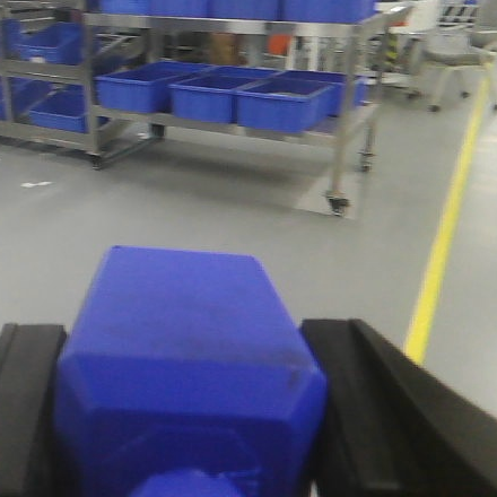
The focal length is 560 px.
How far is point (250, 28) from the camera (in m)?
2.51
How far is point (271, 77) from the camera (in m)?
2.93
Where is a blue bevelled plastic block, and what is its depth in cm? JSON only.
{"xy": [189, 372], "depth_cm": 8.5}
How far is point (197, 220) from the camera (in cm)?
253.7
